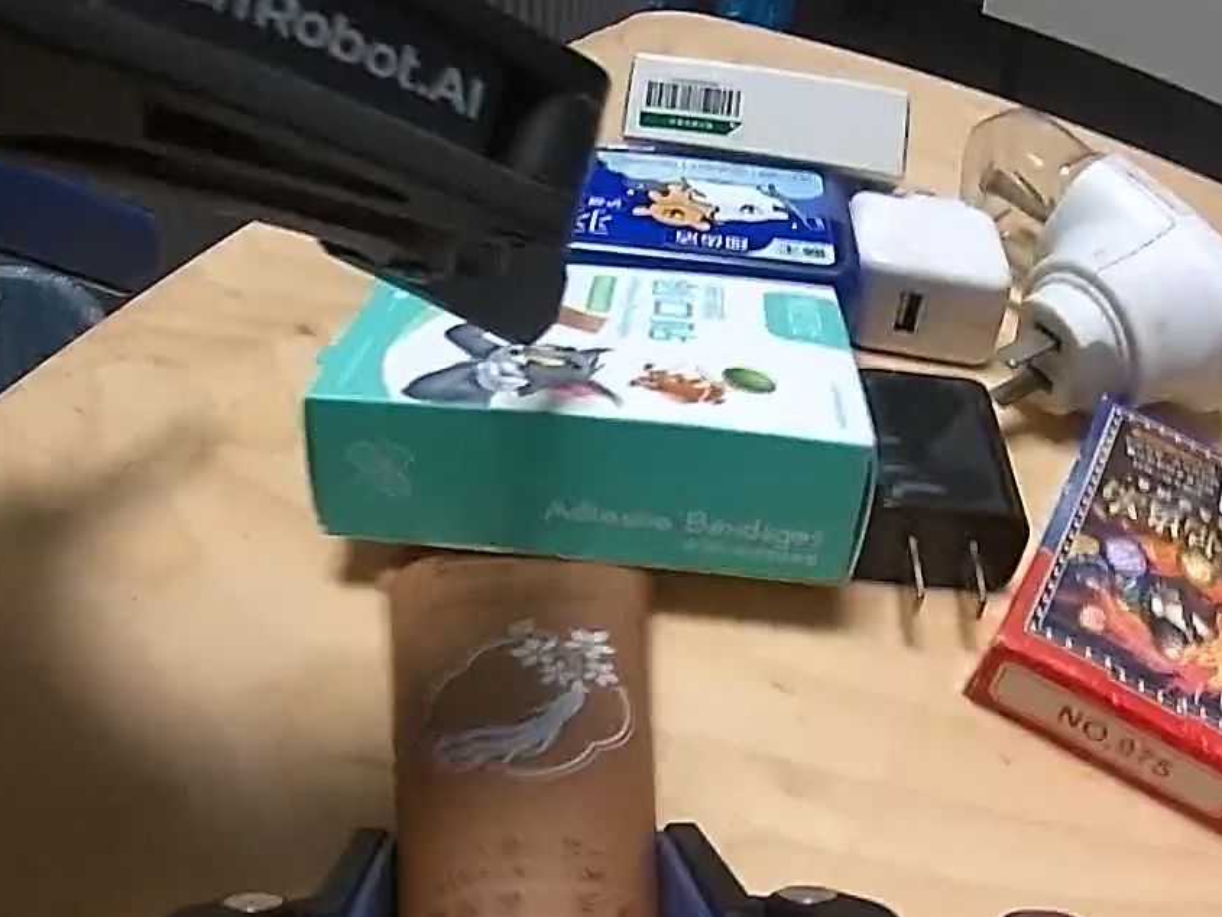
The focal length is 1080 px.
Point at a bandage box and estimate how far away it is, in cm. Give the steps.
Pixel: (587, 436)
Endpoints: (307, 385), (874, 440)
Size in pixels = sqrt((874 - 307)^2 + (440 - 385)^2) = 570 px
Actual size: about 9.9 cm
Depth = focal length * actual size / size in pixels = 1080 * 9.9 / 570 = 18.8 cm
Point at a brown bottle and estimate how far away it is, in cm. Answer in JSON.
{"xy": [519, 739], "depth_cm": 15.3}
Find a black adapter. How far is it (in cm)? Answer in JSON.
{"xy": [940, 467], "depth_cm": 19.9}
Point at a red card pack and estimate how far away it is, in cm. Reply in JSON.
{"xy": [1151, 598], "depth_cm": 17.8}
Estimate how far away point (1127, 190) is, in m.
0.220
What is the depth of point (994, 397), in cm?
23.1
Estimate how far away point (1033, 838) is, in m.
0.168
